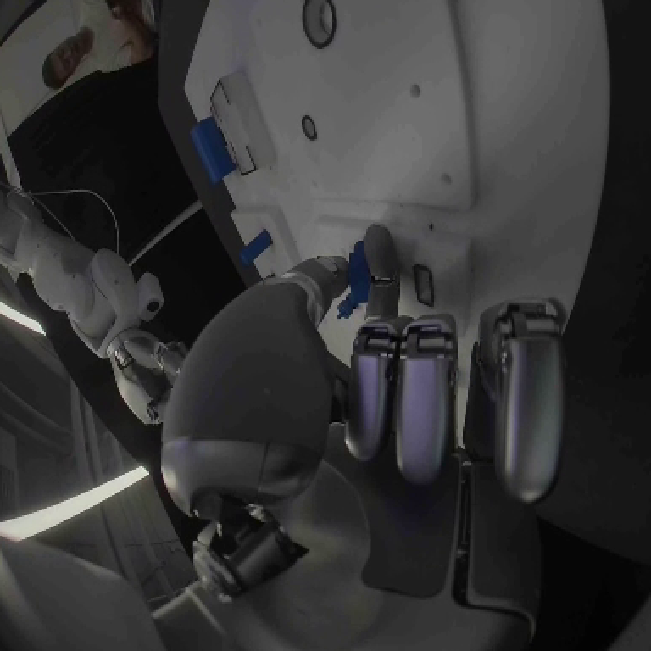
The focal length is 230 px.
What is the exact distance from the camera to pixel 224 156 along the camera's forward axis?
223 mm

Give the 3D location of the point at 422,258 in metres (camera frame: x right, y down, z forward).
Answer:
(0.053, -0.029, 0.116)

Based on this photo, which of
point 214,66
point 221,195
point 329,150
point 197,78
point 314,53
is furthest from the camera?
point 221,195

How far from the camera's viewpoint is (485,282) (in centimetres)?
10.2

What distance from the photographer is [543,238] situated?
0.066m

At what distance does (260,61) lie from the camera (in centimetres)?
11.7

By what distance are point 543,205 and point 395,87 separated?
0.072m

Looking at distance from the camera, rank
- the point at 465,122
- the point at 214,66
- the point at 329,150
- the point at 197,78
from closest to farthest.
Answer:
1. the point at 465,122
2. the point at 329,150
3. the point at 214,66
4. the point at 197,78

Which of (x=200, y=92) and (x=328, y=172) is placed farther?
(x=200, y=92)

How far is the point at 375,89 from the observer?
76 mm

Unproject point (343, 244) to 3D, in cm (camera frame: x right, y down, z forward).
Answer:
(1.3, -4.7, 16.5)

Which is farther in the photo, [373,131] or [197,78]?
[197,78]

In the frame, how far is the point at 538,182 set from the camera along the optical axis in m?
0.057

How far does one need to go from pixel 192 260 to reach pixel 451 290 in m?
1.464

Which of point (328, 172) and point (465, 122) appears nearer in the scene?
point (465, 122)

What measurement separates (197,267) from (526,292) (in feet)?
4.896

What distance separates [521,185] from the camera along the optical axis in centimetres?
6.3

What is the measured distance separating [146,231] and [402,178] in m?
1.579

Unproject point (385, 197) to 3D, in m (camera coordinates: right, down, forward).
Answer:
(0.031, -0.054, 0.110)

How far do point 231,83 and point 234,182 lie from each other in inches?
5.98

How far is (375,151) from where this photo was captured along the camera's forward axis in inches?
3.82

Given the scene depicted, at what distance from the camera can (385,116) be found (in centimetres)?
8.1

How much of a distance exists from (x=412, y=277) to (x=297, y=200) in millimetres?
121
